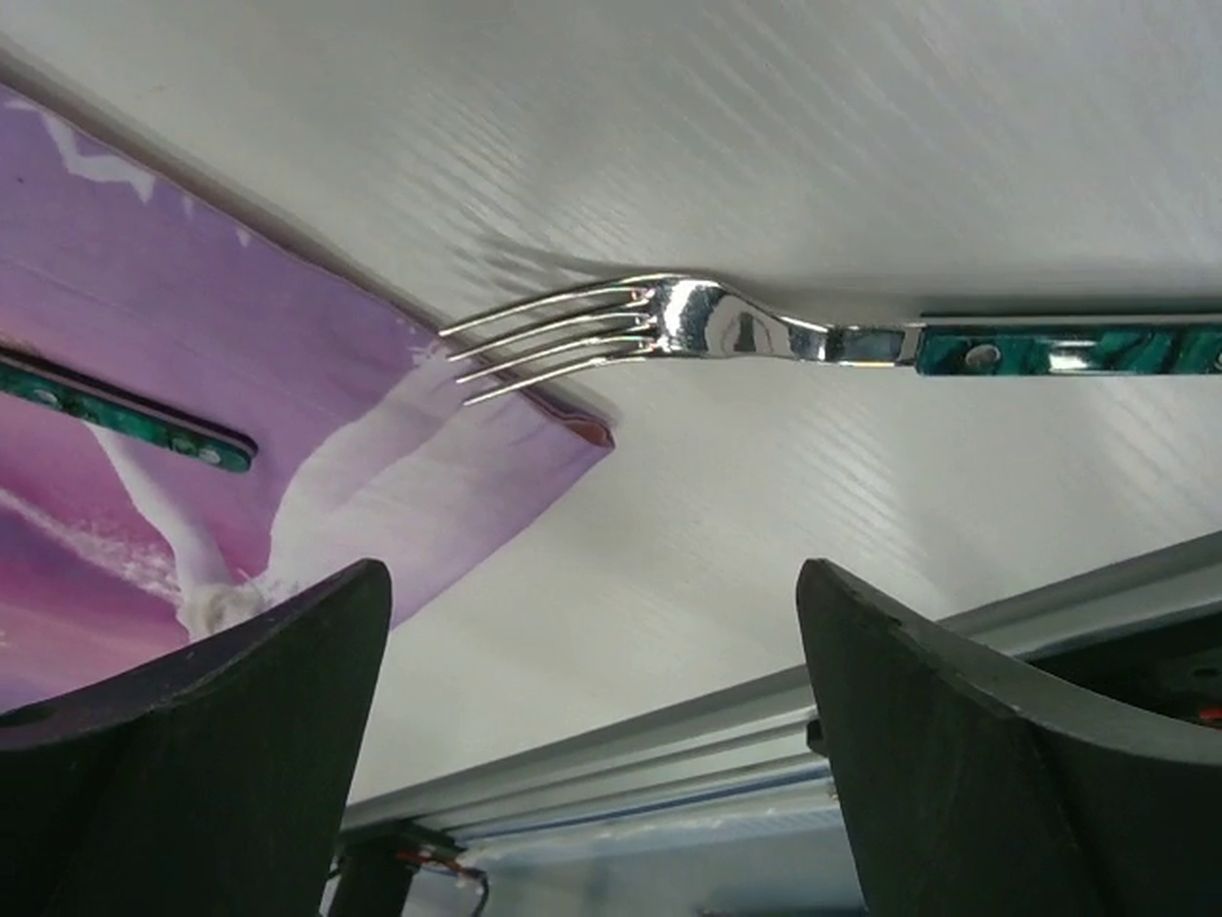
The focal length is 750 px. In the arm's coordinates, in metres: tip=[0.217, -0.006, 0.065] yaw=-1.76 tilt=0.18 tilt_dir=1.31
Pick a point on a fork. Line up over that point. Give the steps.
Fork: pixel (652, 316)
Going straight down, the gripper lands at: (634, 385)
Gap right in the image ~ 0.003 m
Gap up in the image ~ 0.023 m
Image right, in the arm's axes = (cos(yaw), sin(yaw)) = (cos(-1.76), sin(-1.76)) = (-0.188, -0.982)
Image up, in the arm's axes = (-sin(yaw), cos(yaw)) = (0.982, -0.188)
Move = gap right * image right + gap up * image up = 0.003 * (-0.188, -0.982) + 0.023 * (0.982, -0.188) = (0.022, -0.007) m
New position = tip + move = (0.217, -0.006) + (0.022, -0.007) = (0.239, -0.013) m
Length of the move = sqrt(0.022**2 + (-0.007)**2) = 0.023 m
Lined up before moving (within 0.02 m)? 0.023 >= 0.02, so no
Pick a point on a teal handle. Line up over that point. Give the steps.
Teal handle: pixel (951, 348)
Going straight down, the gripper lands at: (634, 385)
Gap right in the image ~ 0.063 m
Gap up in the image ~ 0.031 m
Image right, in the arm's axes = (cos(yaw), sin(yaw)) = (cos(-1.76), sin(-1.76)) = (-0.188, -0.982)
Image up, in the arm's axes = (-sin(yaw), cos(yaw)) = (0.982, -0.188)
Move = gap right * image right + gap up * image up = 0.063 * (-0.188, -0.982) + 0.031 * (0.982, -0.188) = (0.019, -0.068) m
New position = tip + move = (0.217, -0.006) + (0.019, -0.068) = (0.236, -0.074) m
Length of the move = sqrt(0.019**2 + (-0.068)**2) = 0.071 m
Lined up before moving (within 0.02 m)? 0.071 >= 0.02, so no
